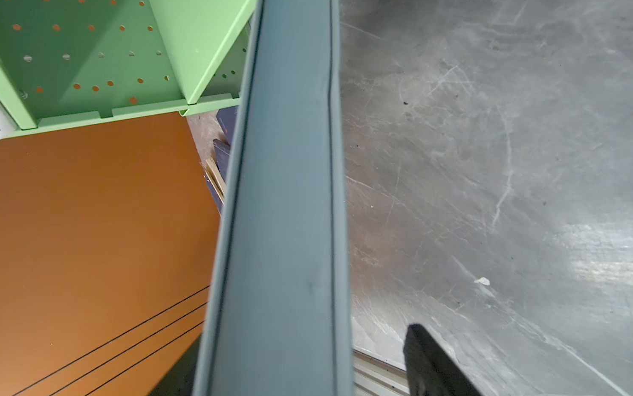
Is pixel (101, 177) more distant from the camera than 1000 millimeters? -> no
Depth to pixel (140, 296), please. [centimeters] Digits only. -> 69.9
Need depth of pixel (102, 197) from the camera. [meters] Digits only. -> 0.657
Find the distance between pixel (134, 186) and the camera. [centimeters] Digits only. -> 69.4
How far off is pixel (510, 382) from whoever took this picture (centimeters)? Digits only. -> 28.1
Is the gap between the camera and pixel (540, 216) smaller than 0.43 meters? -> yes
